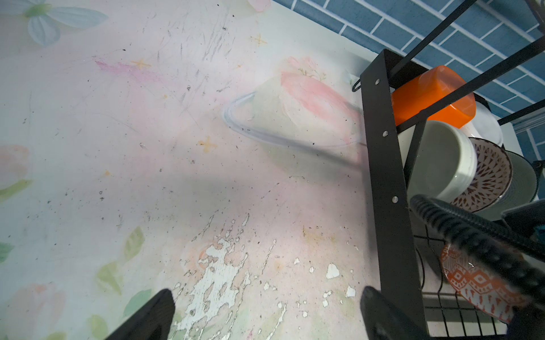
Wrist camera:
the spot at pixel (39, 183) camera depth: 0.189m.
the spot at pixel (456, 120)-the spot at pixel (303, 273) closer to camera: The spot at pixel (303, 273).
sensor-to-floral table @ (147, 147) distance: 0.229m.
estimated 3D distance, the spot at pixel (180, 261) to the floral table @ (147, 147): 0.132m.
the spot at pixel (199, 69) range from camera: 0.283m.
lens-to-spot at pixel (241, 236) distance: 0.233m.
the spot at pixel (180, 261) camera depth: 0.206m.
